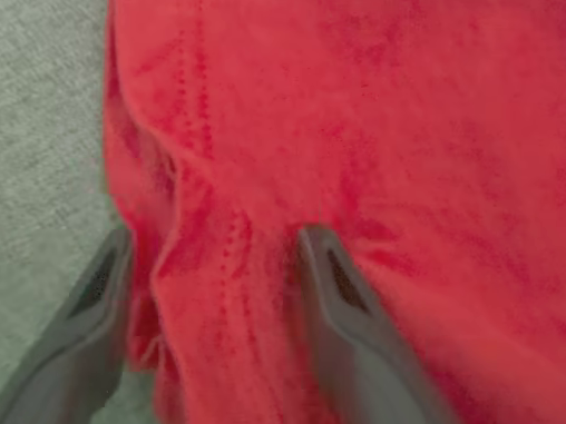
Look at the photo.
1. In this picture, how far from the camera is pixel <40, 27>? Answer in centimeters. Answer in JSON.
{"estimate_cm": 11.6}
2. Quick sanity check: pixel <1, 296> more than 5.5 cm out from the camera? Answer in JSON.
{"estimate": true}
3. Can you measure pixel <5, 35> to pixel <85, 229>? Answer in centimeters. Answer in JSON.
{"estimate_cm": 5.2}
4. Pixel <85, 229> is how far from the camera? Answer in centimeters. Answer in JSON.
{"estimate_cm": 9.8}
5. Could you work out the distance between pixel <23, 307> and pixel <35, 179>? Answer in centimeters. Answer in JSON.
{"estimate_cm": 2.6}
6. Give me the range from the camera to pixel <23, 307>. Answer in centimeters. Answer in JSON.
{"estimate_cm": 9.1}
